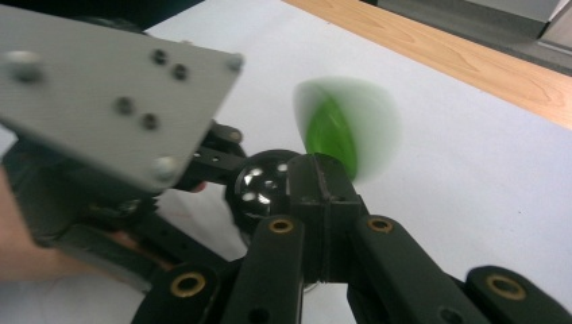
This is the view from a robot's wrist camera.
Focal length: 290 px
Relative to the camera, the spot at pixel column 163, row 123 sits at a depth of 66 millimeters.
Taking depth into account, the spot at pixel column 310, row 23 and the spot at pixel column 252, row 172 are 316 millimeters apart.
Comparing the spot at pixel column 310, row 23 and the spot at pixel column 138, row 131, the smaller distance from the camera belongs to the spot at pixel column 138, row 131.
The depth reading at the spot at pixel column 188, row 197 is 243 millimeters.
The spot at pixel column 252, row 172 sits 124 millimeters from the camera.
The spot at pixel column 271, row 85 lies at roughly 315 millimeters from the camera.
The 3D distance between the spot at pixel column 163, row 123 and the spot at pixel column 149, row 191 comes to 16 millimeters.
